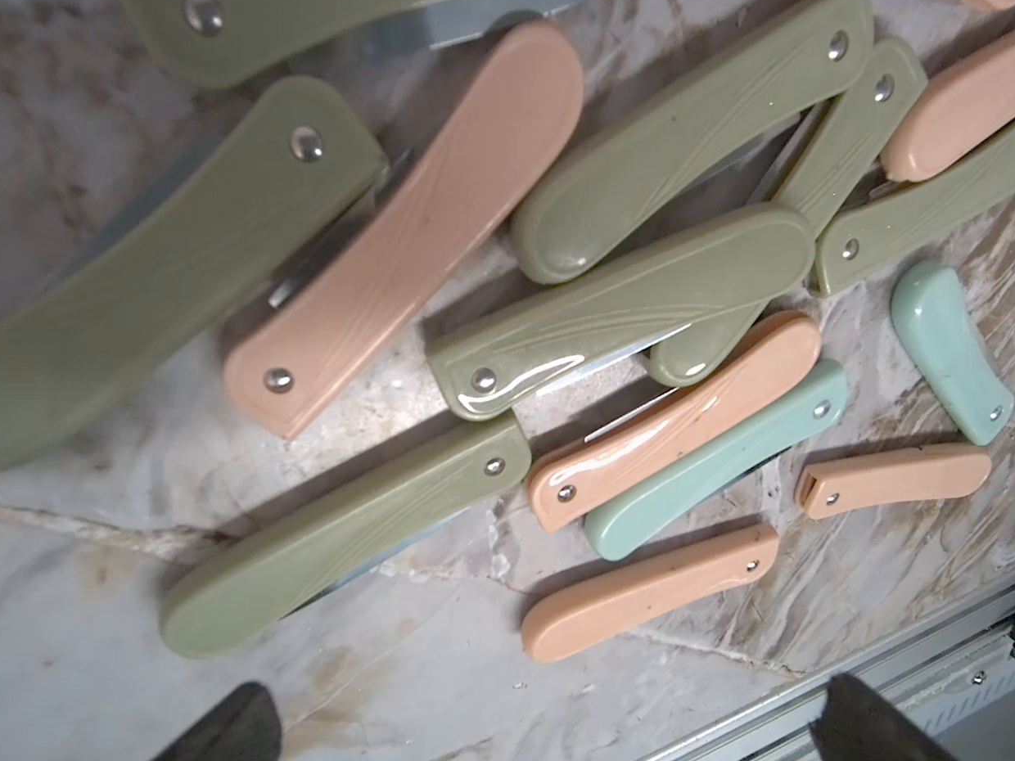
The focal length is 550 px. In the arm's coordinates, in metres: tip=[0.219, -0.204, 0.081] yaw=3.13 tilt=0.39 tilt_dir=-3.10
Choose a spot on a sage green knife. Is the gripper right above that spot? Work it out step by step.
Sage green knife: at (37, 376)
Going straight down, the gripper lands at: (462, 501)
Gap right in the image: about -0.076 m
Gap up in the image: about 0.046 m
Image right, in the arm's axes = (cos(yaw), sin(yaw)) = (cos(3.13), sin(3.13)) = (-1.000, 0.012)
Image up, in the arm's axes = (-sin(yaw), cos(yaw)) = (-0.012, -1.000)
Move = gap right * image right + gap up * image up = -0.076 * (-1.000, 0.012) + 0.046 * (-0.012, -1.000) = (0.075, -0.047) m
Target = tip + move = (0.219, -0.204) + (0.075, -0.047) = (0.294, -0.251) m
Length of the move = sqrt(0.075^2 + (-0.047)^2) = 0.089 m
Lined up (within 0.02 m)? 0.089 >= 0.02, so no
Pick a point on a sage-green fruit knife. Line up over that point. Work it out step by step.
Sage-green fruit knife: at (326, 543)
Going straight down, the gripper lands at: (462, 501)
Gap right in the image: about -0.034 m
Gap up in the image: about -0.002 m
Image right, in the arm's axes = (cos(yaw), sin(yaw)) = (cos(3.13), sin(3.13)) = (-1.000, 0.012)
Image up, in the arm's axes = (-sin(yaw), cos(yaw)) = (-0.012, -1.000)
Move = gap right * image right + gap up * image up = -0.034 * (-1.000, 0.012) + (-0.002) * (-0.012, -1.000) = (0.034, 0.002) m
Target = tip + move = (0.219, -0.204) + (0.034, 0.002) = (0.253, -0.202) m
Length of the move = sqrt(0.034^2 + 0.002^2) = 0.034 m
Lined up before the move (within 0.02 m)? 0.034 >= 0.02, so no
